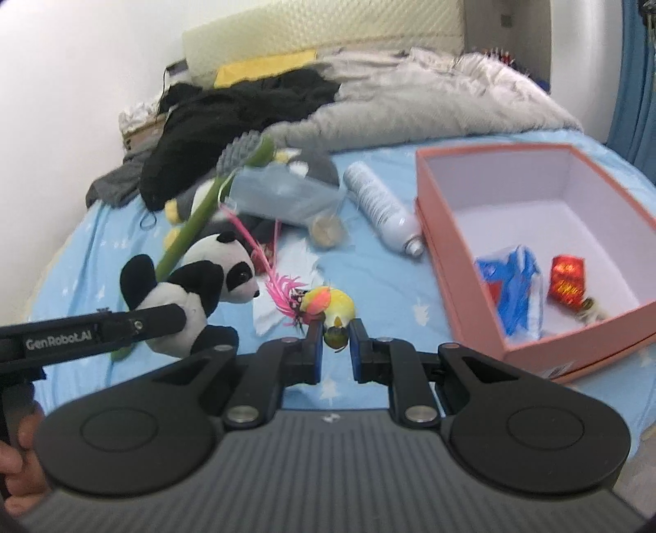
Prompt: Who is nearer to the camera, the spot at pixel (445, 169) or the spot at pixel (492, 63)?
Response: the spot at pixel (445, 169)

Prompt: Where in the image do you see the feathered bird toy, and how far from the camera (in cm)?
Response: (334, 308), 15 cm

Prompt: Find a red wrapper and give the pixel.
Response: (568, 279)

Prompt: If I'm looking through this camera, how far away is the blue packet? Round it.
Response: 29 cm

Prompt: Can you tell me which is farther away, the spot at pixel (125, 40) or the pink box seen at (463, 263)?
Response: the spot at pixel (125, 40)

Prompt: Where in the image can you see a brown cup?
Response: I can't answer that: there isn't a brown cup in the photo.

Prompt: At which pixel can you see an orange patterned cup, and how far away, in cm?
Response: I can't see the orange patterned cup here.

